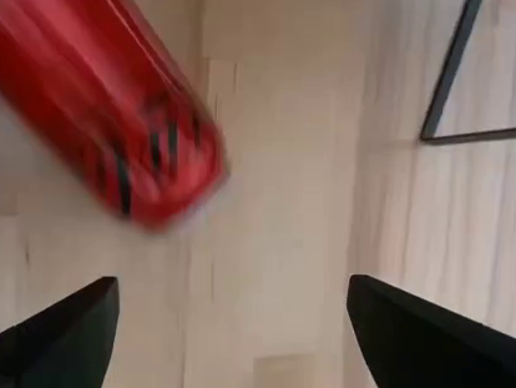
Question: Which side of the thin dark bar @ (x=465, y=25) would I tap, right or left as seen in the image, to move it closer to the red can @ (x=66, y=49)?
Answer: Right

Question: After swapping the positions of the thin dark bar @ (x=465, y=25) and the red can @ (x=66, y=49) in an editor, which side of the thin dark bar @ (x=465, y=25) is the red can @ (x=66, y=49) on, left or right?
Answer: Right

